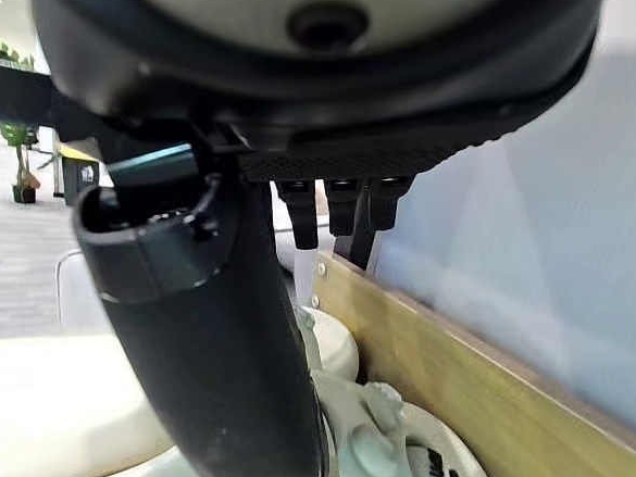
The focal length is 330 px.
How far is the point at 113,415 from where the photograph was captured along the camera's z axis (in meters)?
0.148

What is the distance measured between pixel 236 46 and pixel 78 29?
2.0 centimetres

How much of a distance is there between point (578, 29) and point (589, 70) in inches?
4.35

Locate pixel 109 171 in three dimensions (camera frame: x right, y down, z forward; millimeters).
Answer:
(-36, -12, 57)

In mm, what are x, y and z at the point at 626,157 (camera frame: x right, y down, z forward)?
(104, -27, 115)

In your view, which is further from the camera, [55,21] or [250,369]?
[250,369]

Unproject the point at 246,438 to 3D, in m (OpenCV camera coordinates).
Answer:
(-0.015, 0.043, 0.068)

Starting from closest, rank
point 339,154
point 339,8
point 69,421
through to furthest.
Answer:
point 339,8 < point 339,154 < point 69,421

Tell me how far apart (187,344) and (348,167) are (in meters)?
0.047

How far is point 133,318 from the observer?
56mm

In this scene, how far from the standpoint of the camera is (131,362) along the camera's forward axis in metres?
0.064

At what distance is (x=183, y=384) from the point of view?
0.062m

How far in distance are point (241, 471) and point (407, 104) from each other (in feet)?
0.268

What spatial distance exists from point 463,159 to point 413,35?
0.150 m

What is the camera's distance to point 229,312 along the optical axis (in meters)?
0.060

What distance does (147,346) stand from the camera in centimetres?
5.9

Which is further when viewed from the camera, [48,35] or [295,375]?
[295,375]

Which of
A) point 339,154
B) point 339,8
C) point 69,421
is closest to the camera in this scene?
point 339,8

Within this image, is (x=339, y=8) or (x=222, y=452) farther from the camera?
(x=222, y=452)

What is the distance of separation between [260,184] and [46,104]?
0.092 m

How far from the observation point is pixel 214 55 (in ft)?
0.146

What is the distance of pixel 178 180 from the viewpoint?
0.185 ft

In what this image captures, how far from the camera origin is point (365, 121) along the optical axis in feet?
0.169
